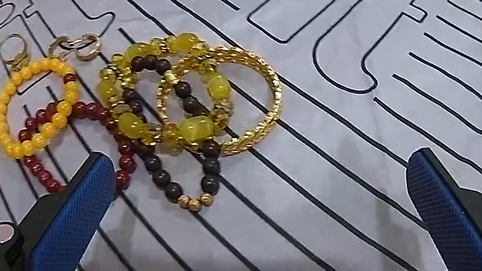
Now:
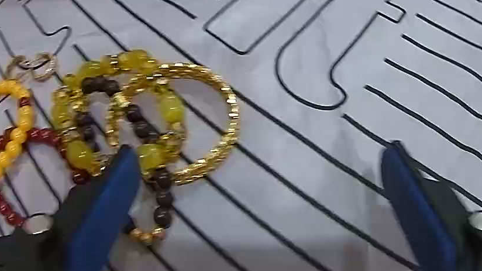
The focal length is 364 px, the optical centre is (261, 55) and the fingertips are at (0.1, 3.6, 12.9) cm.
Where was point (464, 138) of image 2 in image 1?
[479, 123]
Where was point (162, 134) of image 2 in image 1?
[211, 110]
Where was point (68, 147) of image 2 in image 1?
[118, 118]
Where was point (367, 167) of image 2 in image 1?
[395, 143]
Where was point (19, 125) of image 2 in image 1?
[64, 99]
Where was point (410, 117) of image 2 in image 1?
[432, 103]
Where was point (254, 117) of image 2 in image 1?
[294, 97]
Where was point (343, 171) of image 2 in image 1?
[373, 145]
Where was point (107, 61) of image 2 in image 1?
[156, 43]
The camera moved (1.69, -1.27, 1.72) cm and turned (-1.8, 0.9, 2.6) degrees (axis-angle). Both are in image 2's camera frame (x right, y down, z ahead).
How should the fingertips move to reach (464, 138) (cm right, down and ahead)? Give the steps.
Match in image 1: (479, 123)
Lens distortion: significant, but it mostly cancels in the depth
Corrected for the turn = (479, 123) rotated by (1.8, -0.9, -2.6) degrees = (473, 101)
Parallax in y = 101 - 138 = -37 px
Pixels from centre = 101 - 55 = 46 px
Depth = (focal length × move down - pixels from centre × move ahead) / parallax = (364 × (-1.27) - 46 × 1.72) / (-37) = (-462.28 - 79.12) / (-37) = -541.4 / (-37) = 14.6 cm
Right of the camera ≈ 9.4 cm
Down from the camera ≈ 3.8 cm
Offset = (right, down, depth) - fingertips = (9.4, 3.8, 14.6) - (0.1, 3.6, 12.9) = (9.3, 0.2, 1.7) cm
Is that point where the fingertips would close? no
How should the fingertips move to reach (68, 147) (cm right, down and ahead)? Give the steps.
Match in image 1: (118, 118)
Lens distortion: too large to triangulate
Estimated depth ≈ 13.8 cm
Right of the camera ≈ -8.4 cm
Down from the camera ≈ 4.0 cm
Offset = (right, down, depth) - fingertips = (-8.4, 4.0, 13.8) - (0.1, 3.6, 12.9) = (-8.5, 0.4, 0.9) cm
Is that point where the fingertips would close? no
